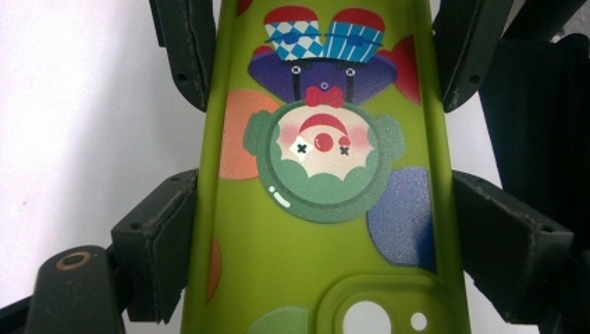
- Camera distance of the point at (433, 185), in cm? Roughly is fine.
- Roughly 8cm from the viewpoint.
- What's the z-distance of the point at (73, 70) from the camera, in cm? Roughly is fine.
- 18cm.
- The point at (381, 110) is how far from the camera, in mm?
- About 88mm from the camera.
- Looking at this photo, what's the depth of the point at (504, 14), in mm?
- I'd say 82mm.
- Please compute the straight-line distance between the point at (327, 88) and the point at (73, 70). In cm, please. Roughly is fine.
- They're about 17cm apart.
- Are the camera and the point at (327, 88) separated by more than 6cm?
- Yes
